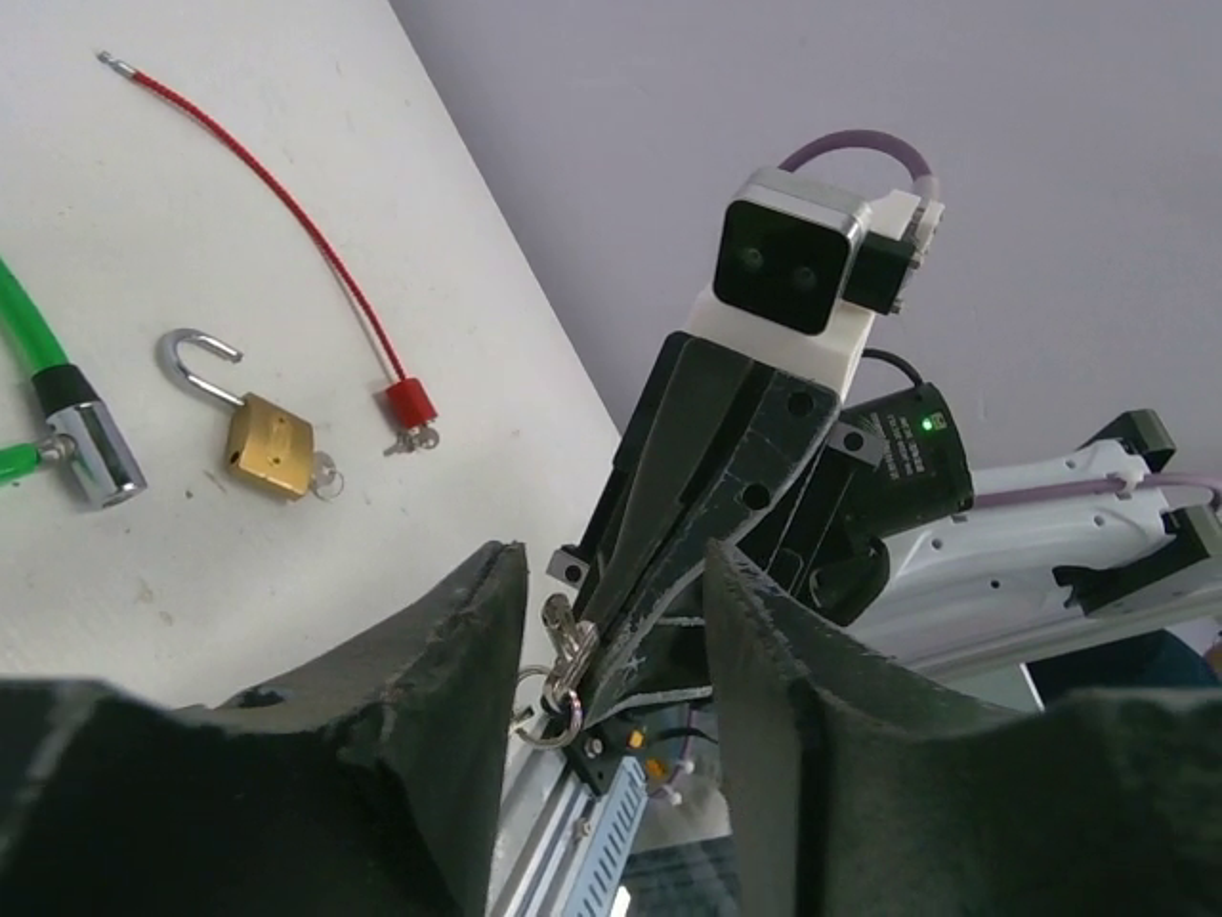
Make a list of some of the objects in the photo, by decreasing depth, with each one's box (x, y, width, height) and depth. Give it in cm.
1. red cable lock: [97, 52, 342, 403]; 48.5 cm
2. brass padlock: [158, 329, 184, 172]; 37.6 cm
3. green bike lock: [0, 260, 147, 248]; 29.6 cm

